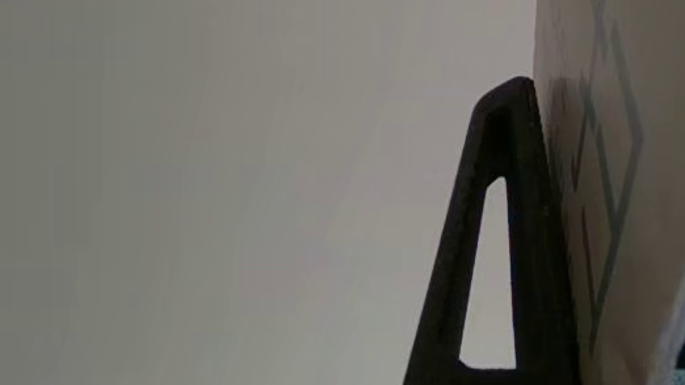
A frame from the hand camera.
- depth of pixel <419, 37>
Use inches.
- Depth: 15.4 in.
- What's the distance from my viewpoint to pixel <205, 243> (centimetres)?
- Approximately 40.0 cm.
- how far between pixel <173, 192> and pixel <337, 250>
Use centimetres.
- The distance is about 10.2 cm.
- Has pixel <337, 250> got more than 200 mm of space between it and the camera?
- Yes.
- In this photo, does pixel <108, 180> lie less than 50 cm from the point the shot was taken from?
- Yes.
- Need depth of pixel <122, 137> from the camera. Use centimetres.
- Depth: 34.9 cm.
